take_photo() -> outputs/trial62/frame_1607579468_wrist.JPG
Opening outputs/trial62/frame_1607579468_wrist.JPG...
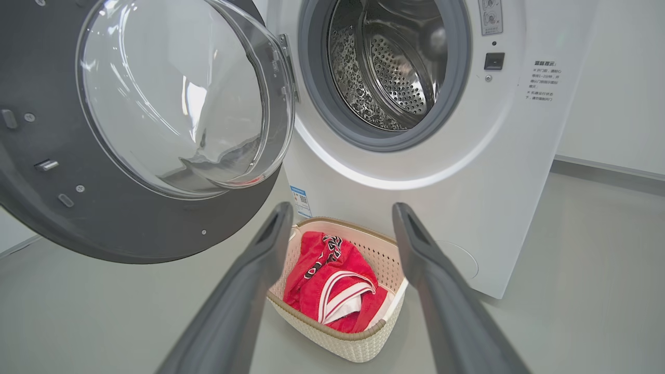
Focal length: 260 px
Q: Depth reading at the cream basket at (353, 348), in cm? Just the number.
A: 45.2
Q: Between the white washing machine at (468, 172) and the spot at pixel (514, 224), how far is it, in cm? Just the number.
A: 12.2
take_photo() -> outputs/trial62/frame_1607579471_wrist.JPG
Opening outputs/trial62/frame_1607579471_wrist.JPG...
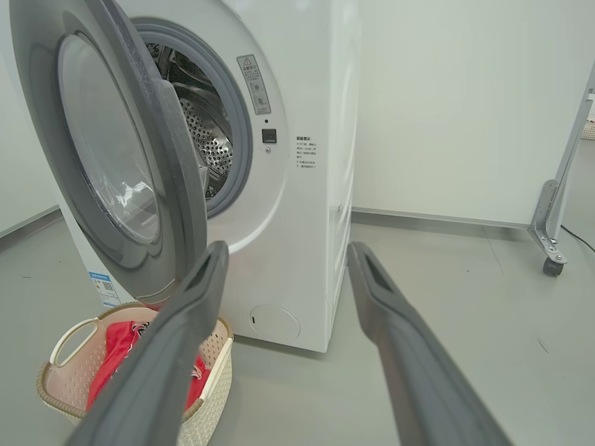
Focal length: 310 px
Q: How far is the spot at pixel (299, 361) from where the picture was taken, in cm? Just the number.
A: 67.9
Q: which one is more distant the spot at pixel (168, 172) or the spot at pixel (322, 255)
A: spot at pixel (322, 255)
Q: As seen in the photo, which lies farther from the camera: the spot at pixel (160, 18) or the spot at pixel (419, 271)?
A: spot at pixel (419, 271)
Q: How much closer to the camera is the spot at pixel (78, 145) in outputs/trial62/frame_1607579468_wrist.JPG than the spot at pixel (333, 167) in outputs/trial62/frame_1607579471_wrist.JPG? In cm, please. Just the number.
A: 24.7
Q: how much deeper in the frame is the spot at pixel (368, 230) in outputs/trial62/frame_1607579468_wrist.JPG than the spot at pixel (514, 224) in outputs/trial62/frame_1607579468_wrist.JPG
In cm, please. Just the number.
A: 14.5
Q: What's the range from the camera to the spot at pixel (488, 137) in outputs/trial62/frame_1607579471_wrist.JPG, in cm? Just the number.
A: 98.1
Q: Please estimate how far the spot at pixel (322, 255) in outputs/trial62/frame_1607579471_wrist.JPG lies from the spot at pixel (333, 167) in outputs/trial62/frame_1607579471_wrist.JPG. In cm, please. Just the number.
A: 15.5
